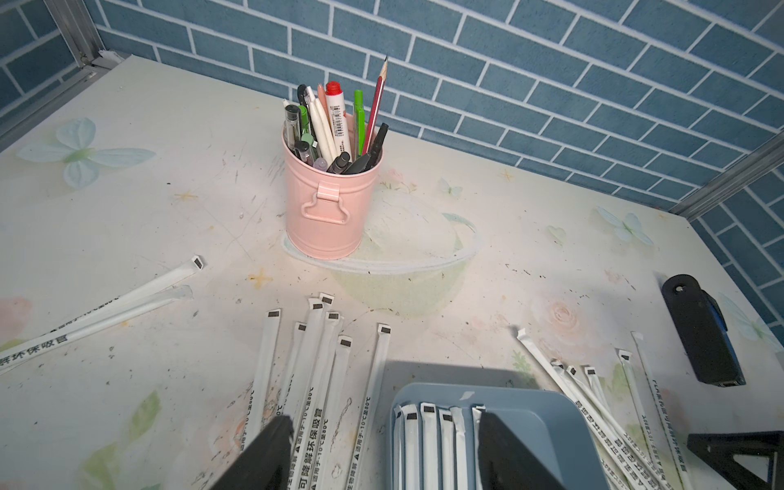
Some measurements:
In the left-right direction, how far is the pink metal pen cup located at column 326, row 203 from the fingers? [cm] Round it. Estimate: 5 centimetres to the left.
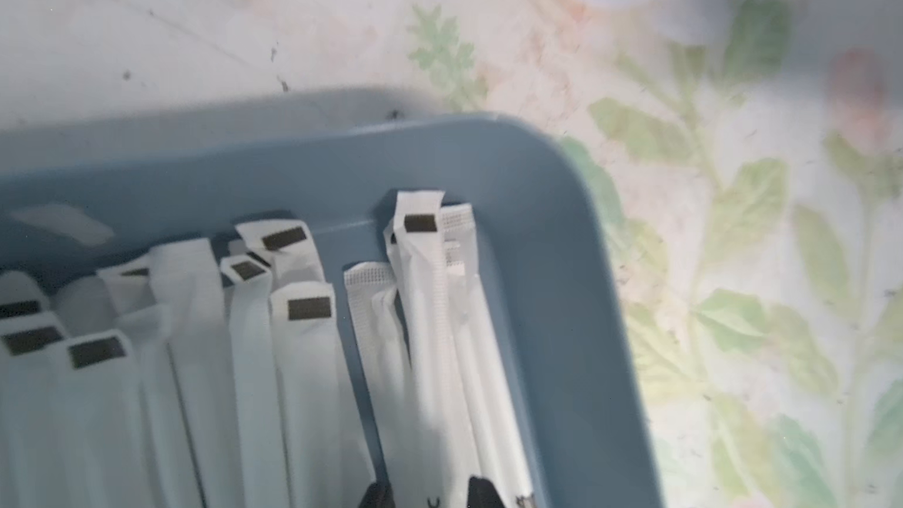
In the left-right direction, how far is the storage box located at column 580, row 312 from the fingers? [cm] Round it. Estimate: 4 centimetres to the right.
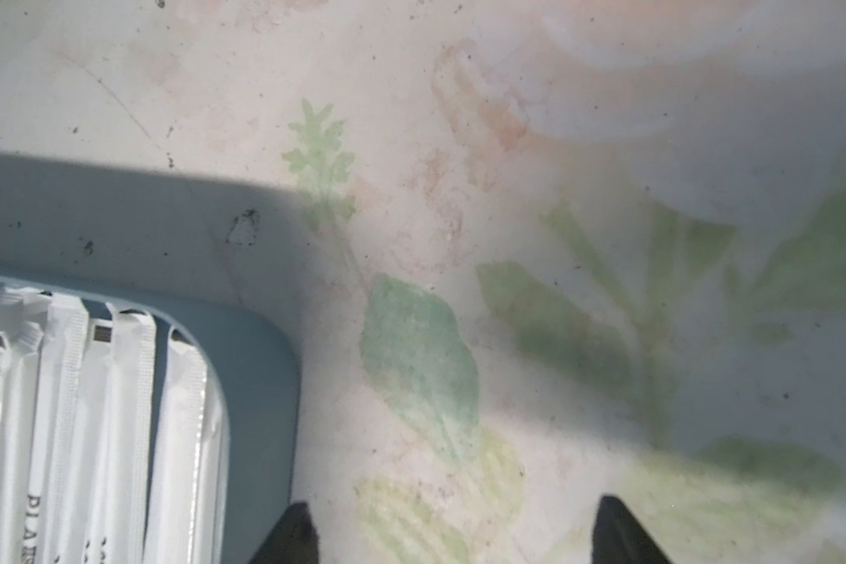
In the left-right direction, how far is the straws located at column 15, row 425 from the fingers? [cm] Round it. Estimate: 14 centimetres to the left.
